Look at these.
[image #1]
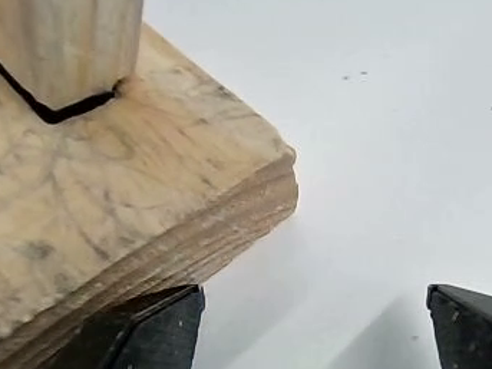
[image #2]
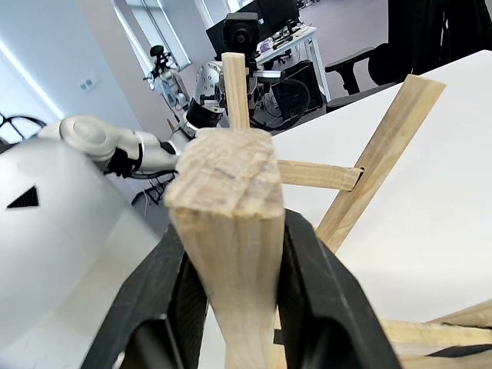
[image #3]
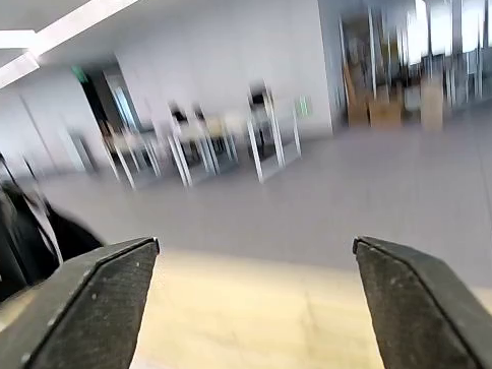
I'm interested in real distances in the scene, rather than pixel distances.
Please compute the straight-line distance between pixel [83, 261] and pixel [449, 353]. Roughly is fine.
roughly 0.08 m
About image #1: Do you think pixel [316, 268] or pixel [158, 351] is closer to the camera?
pixel [158, 351]
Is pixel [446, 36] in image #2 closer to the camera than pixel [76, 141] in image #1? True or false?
false
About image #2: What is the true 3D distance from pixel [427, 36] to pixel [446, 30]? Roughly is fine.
roughly 0.07 m
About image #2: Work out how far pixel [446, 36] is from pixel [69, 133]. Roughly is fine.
roughly 1.15 m
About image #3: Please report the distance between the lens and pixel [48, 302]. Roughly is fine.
roughly 0.06 m
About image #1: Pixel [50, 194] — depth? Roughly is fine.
roughly 0.10 m
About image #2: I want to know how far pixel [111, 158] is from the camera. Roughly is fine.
roughly 0.39 m
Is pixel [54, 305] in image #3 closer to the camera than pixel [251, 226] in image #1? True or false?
true
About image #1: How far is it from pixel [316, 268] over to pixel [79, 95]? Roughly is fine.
roughly 0.07 m
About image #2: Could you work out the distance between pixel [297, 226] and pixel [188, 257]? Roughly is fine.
roughly 0.03 m
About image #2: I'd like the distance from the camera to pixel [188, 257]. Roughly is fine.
roughly 0.06 m
